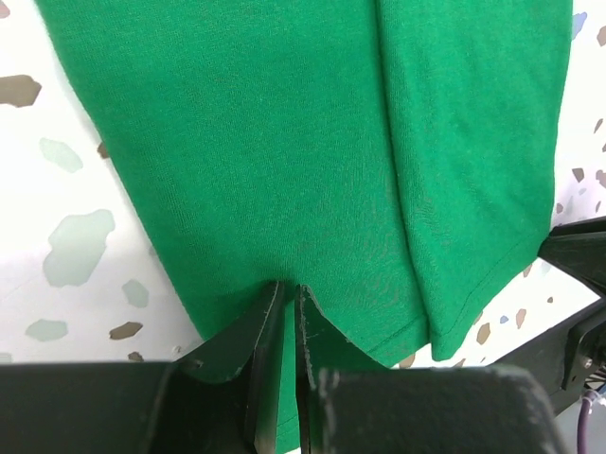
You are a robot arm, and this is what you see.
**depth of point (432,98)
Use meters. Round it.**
Roughly 0.15 m.

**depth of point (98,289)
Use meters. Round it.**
Roughly 0.12 m.

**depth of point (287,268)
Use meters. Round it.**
Roughly 0.15 m.

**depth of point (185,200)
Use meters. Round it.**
Roughly 0.12 m.

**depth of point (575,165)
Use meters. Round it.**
Roughly 0.23 m.

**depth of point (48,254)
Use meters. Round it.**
Roughly 0.11 m.

